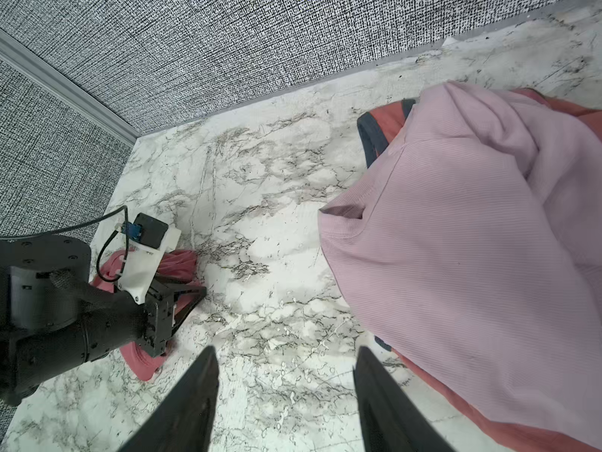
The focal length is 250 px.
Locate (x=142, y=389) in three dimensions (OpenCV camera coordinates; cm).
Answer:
(-24.0, 23.0, 37.7)

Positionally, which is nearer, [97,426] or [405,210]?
[405,210]

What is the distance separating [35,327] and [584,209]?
1.327 feet

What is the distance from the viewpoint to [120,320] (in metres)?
0.268

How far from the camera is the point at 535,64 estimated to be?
293 millimetres

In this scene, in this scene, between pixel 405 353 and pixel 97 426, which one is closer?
pixel 405 353

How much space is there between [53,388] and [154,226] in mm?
456

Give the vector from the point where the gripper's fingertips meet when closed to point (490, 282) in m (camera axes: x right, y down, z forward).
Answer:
(0.136, -0.011, 0.087)

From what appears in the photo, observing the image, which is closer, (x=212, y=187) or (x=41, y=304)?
(x=41, y=304)

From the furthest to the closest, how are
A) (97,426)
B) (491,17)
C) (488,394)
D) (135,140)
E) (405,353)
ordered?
(135,140) → (97,426) → (491,17) → (405,353) → (488,394)

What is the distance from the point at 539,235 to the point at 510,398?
0.102m

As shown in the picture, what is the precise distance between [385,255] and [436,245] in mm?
43

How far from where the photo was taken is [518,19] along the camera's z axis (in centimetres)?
32.5

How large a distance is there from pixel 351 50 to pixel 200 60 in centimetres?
29.9

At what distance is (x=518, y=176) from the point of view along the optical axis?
17.7cm

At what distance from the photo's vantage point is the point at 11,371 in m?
0.202

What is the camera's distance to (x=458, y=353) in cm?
19.5

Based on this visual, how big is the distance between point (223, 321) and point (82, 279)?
0.599 feet

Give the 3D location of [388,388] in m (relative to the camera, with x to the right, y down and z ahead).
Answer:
(0.024, 0.043, 0.074)

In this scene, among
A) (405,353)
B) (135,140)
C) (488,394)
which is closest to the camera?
(488,394)

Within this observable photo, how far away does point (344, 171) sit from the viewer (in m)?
0.355

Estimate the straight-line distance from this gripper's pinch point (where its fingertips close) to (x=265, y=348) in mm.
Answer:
242

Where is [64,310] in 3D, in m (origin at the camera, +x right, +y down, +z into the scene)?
(-0.205, 0.068, 0.210)

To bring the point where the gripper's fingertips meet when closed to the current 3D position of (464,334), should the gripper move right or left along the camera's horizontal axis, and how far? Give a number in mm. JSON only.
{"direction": "right", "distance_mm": 124}

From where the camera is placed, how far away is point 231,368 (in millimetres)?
326

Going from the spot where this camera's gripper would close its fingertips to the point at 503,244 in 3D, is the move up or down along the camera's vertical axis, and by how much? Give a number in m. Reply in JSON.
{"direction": "up", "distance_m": 0.036}

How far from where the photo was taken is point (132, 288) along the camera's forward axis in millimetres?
284
